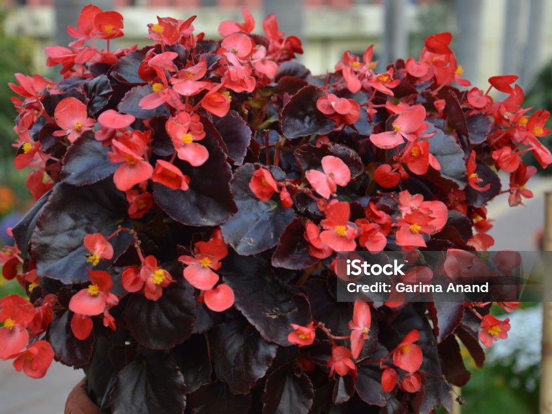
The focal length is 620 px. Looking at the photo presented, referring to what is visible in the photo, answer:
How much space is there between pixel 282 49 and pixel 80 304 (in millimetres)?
632

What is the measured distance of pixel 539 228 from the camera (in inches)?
296

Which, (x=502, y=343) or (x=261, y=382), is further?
(x=502, y=343)

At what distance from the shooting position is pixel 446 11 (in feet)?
67.8

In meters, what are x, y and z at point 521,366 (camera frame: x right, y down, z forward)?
(0.99, 0.64, 2.53)

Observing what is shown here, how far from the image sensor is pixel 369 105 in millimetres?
998

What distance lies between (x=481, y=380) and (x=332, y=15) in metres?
20.7

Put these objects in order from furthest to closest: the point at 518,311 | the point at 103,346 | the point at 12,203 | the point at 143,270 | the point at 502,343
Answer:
the point at 12,203 → the point at 518,311 → the point at 502,343 → the point at 103,346 → the point at 143,270

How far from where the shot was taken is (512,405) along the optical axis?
278 cm

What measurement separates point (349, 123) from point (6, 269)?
0.65m

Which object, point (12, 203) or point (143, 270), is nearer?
point (143, 270)

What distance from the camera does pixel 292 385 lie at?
2.93 ft

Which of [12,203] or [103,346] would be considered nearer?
[103,346]

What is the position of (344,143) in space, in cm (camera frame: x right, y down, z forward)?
(11, -10, 103)

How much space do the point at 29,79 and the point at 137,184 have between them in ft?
1.04

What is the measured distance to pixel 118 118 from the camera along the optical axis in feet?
2.71

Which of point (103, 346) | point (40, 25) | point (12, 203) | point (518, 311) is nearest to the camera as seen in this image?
point (103, 346)

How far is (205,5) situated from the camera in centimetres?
2363

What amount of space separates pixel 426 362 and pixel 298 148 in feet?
1.27

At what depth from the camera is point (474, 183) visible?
1.01 metres

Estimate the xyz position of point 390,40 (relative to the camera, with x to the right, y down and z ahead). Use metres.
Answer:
(1.02, -1.48, 5.55)

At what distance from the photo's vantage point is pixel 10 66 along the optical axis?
5.25 meters

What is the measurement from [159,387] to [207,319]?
0.12 meters
